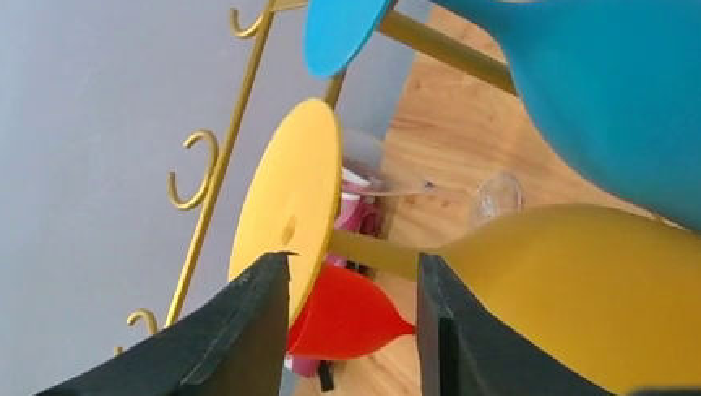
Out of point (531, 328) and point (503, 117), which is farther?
point (503, 117)

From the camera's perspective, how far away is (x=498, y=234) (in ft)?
0.747

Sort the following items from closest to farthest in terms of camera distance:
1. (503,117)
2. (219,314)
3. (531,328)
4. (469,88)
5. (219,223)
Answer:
(219,314) < (531,328) < (503,117) < (469,88) < (219,223)

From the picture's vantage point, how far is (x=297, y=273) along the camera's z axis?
0.181 m

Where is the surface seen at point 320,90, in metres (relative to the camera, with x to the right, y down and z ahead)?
(-0.037, -0.137, 0.884)

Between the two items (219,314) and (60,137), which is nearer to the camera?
(219,314)

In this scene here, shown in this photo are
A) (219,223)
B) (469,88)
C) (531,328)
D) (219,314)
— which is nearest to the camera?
(219,314)

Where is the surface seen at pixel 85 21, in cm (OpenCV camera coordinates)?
(-28.6, -19.1, 75.8)

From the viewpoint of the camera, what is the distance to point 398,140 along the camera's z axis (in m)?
0.840

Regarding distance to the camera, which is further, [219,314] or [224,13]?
[224,13]

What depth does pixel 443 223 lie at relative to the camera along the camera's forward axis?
2.343 feet

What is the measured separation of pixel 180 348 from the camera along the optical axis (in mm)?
92

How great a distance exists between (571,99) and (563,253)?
4.8 cm

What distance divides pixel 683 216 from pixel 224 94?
2.214ft

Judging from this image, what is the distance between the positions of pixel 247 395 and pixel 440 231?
62.0 cm

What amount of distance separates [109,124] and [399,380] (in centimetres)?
42.7

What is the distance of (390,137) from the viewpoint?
0.858 meters

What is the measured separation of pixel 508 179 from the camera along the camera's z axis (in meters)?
0.639

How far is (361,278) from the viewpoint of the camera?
607 mm

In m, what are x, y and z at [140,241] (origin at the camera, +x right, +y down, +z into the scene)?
(-0.249, 0.051, 0.842)

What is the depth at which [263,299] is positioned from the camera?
0.115 metres

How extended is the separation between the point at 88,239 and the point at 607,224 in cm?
70.8

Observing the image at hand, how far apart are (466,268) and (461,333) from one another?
0.124 meters
